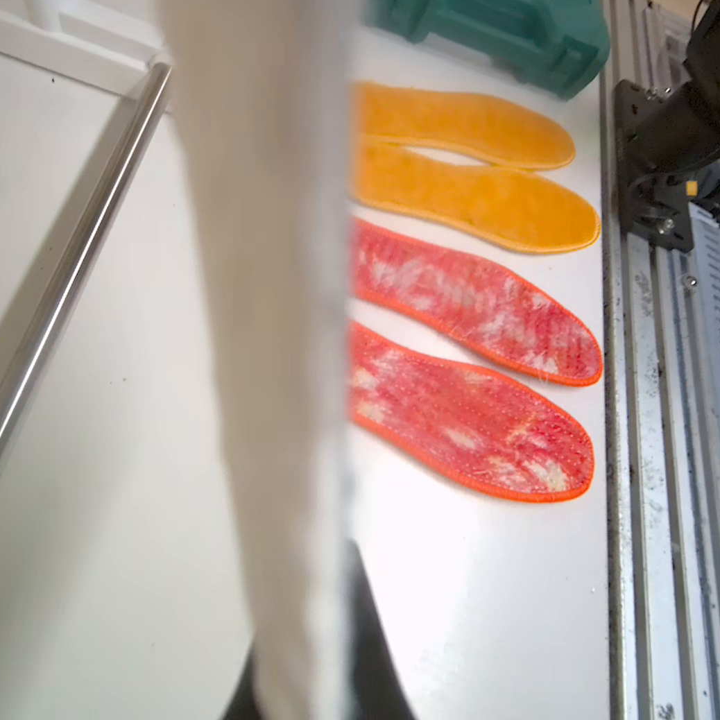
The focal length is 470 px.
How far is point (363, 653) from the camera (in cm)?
6.4
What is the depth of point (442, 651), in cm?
24.1
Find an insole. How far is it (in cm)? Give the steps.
Position in the image: (458, 415)
Edges: (350, 382), (593, 469)
Size in pixels = √((593 − 350)² + (469 − 382)²) = 258 px
True size ≈ 16.8 cm
Distance from the camera = focal length × true size ÷ size in pixels = 470 × 16.8 ÷ 258 = 30.6 cm
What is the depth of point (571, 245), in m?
0.383
